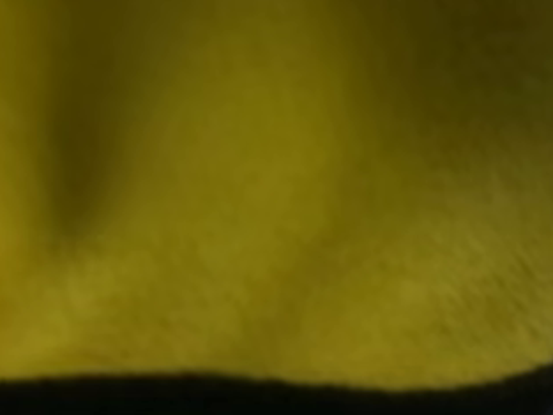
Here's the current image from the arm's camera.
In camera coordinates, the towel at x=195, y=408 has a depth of 17.9 centimeters.
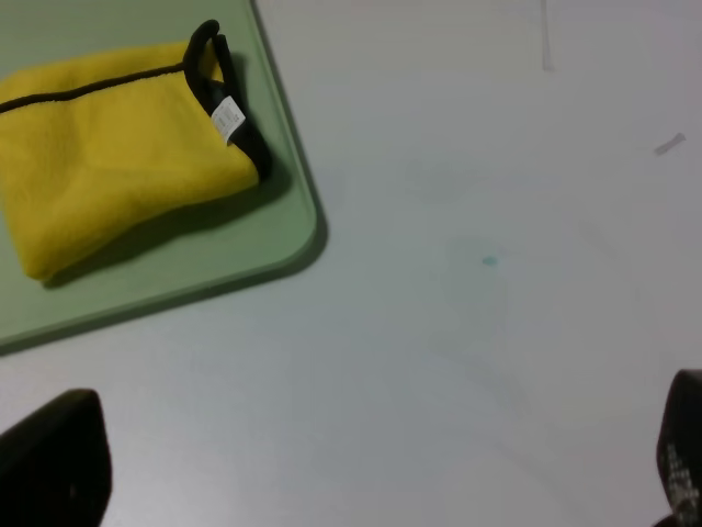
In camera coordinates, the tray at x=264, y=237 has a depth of 44.2 centimeters.
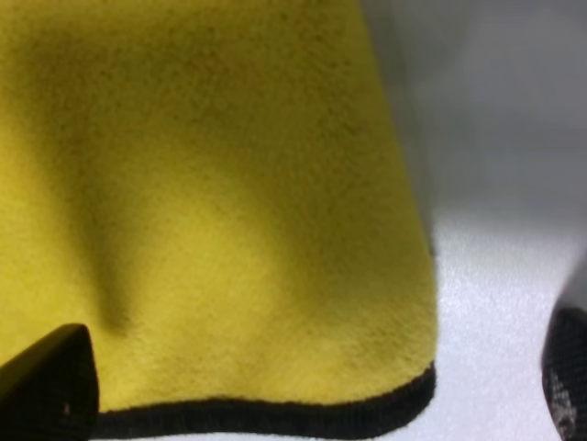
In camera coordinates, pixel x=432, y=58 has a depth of 10.4 centimeters.
